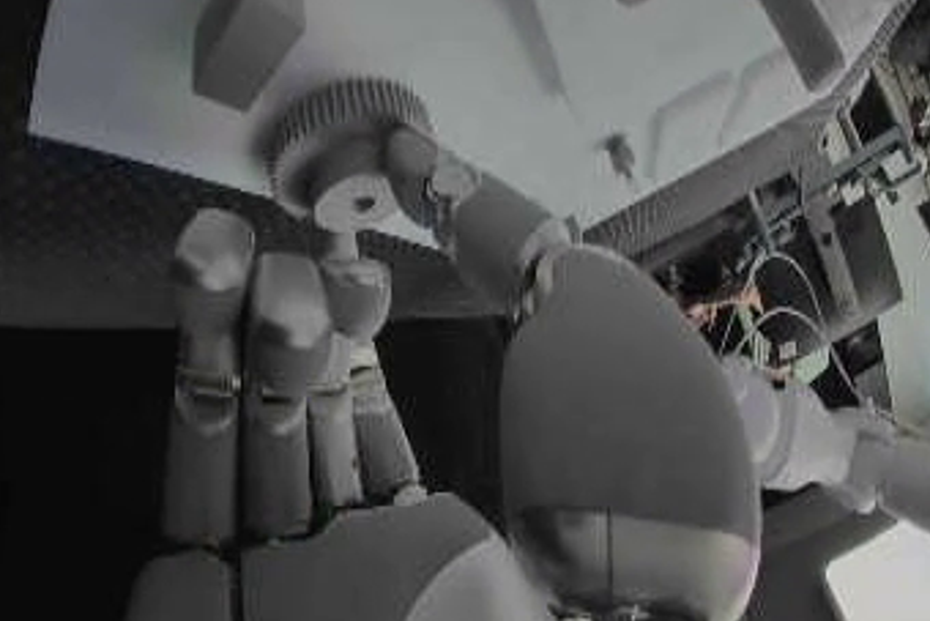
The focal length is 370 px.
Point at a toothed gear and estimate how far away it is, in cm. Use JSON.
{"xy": [343, 116], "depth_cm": 10.4}
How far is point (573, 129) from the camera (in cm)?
17.0
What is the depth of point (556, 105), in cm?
14.8
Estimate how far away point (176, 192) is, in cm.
11.7
